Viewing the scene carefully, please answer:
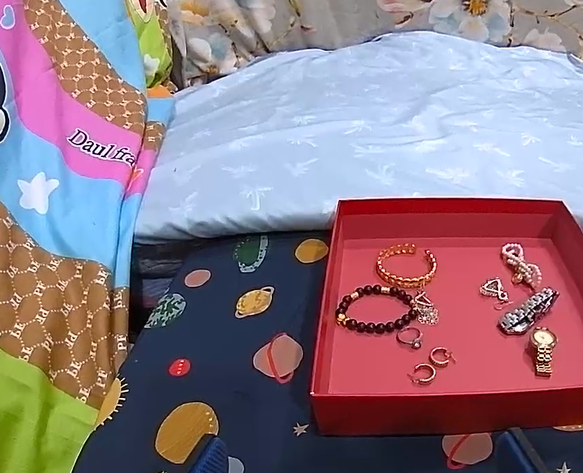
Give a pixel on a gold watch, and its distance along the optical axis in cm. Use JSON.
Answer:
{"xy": [543, 350], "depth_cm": 27.4}

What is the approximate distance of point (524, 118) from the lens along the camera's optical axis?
64.6 centimetres

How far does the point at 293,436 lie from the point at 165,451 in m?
0.098

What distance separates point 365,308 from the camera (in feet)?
1.194

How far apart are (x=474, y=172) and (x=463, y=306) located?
0.206m

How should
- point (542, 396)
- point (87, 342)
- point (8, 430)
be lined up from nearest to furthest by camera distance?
point (542, 396), point (8, 430), point (87, 342)

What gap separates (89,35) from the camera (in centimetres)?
64.4

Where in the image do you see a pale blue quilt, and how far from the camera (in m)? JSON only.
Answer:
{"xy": [429, 133], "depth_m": 0.591}

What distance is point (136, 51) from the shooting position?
0.737 meters

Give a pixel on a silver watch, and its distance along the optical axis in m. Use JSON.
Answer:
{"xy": [529, 312], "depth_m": 0.310}

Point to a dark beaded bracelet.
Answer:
[374,307]

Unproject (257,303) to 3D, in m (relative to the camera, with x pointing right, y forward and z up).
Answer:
(-0.032, 0.398, -0.062)

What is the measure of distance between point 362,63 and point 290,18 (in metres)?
0.263

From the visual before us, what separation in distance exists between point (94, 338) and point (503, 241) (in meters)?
0.434

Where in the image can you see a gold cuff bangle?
(406,265)

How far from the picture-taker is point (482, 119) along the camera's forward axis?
0.640m

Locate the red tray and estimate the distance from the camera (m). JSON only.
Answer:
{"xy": [481, 408], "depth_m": 0.228}

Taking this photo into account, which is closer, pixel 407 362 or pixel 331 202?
pixel 407 362

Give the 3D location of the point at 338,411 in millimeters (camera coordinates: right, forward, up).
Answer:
(27, 246, -107)

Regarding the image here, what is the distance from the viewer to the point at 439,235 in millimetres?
432

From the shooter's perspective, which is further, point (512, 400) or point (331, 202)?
point (331, 202)

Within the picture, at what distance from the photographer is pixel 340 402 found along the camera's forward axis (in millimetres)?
240

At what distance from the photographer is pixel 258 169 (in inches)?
21.68
